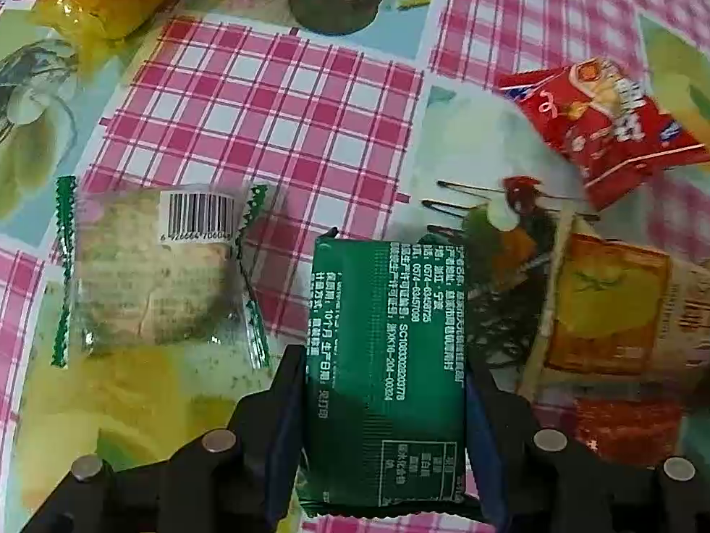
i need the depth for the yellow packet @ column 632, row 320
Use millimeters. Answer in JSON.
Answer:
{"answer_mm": 134}
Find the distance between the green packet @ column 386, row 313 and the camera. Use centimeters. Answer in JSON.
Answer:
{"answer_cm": 10.7}
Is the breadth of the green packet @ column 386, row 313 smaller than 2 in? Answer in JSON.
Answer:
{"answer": true}
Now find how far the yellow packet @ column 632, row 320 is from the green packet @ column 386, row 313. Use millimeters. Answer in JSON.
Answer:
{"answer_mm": 89}
